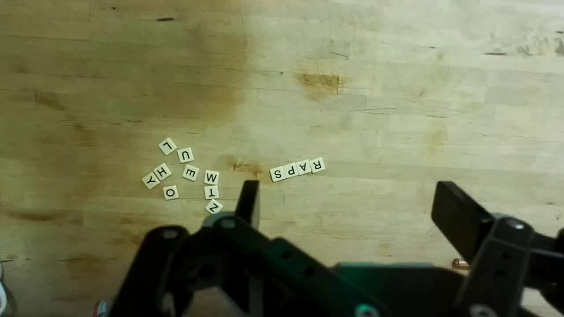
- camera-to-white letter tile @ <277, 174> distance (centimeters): 45.5
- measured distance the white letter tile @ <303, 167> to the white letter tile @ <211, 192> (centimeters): 13.6
